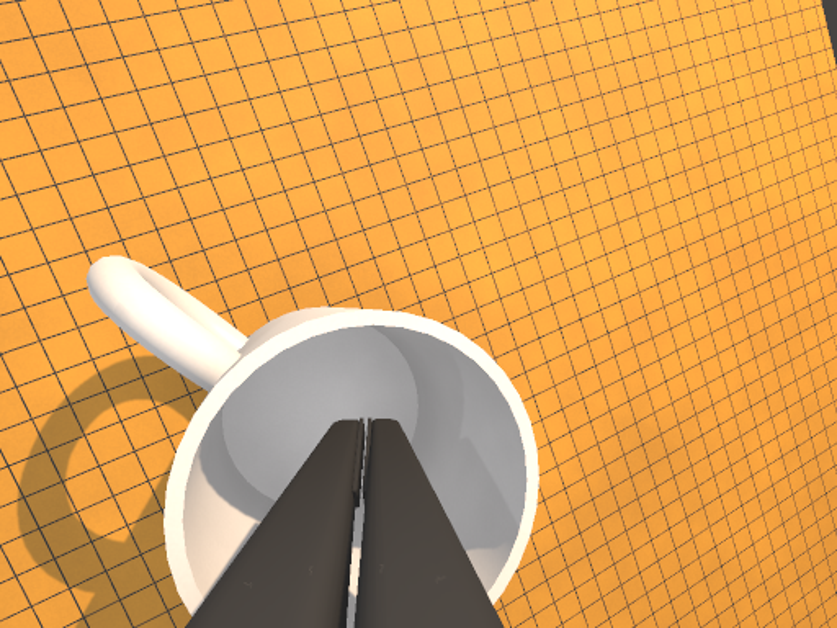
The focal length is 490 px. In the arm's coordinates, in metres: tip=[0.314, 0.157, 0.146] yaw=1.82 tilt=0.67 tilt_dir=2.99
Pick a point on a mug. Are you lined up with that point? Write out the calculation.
Mug: at (301, 403)
Going straight down, the gripper lands at: (333, 385)
Gap right in the picture ≈ -0.012 m
Gap up in the picture ≈ -0.005 m
Picture right, in the arm's axes = (cos(yaw), sin(yaw)) = (cos(1.82), sin(1.82)) = (-0.247, 0.969)
Picture up, in the arm's axes = (-sin(yaw), cos(yaw)) = (-0.969, -0.247)
Move = gap right × picture right + gap up × picture up = -0.012 × (-0.247, 0.969) + (-0.005) × (-0.969, -0.247) = (0.008, -0.010) m
New position = tip + move = (0.314, 0.157) + (0.008, -0.010) = (0.322, 0.147) m
Length of the move = √(0.008² + (-0.010)²) = 0.013 m
Lined up (within 0.02 m)? 0.013 < 0.02, so yes
